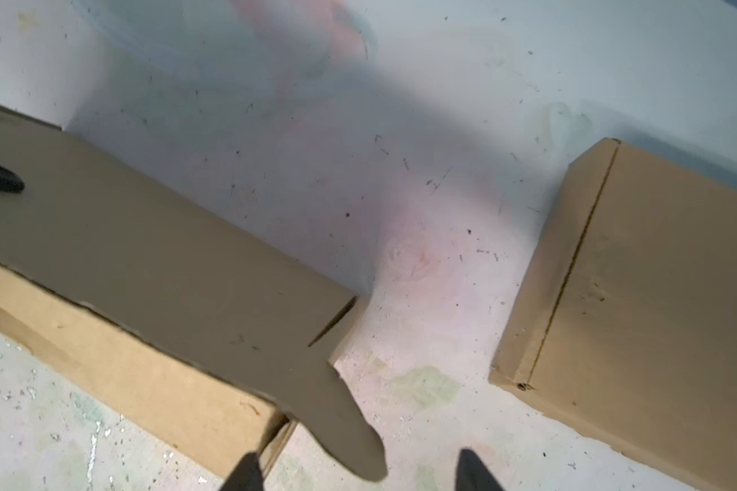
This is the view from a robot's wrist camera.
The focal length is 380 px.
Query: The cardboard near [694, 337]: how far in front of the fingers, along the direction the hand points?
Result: 12.0 centimeters
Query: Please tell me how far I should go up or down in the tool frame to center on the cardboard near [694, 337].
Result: down: 5.8 centimeters
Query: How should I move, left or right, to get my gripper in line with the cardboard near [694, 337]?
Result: right
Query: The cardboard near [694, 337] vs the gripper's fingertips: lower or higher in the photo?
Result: higher
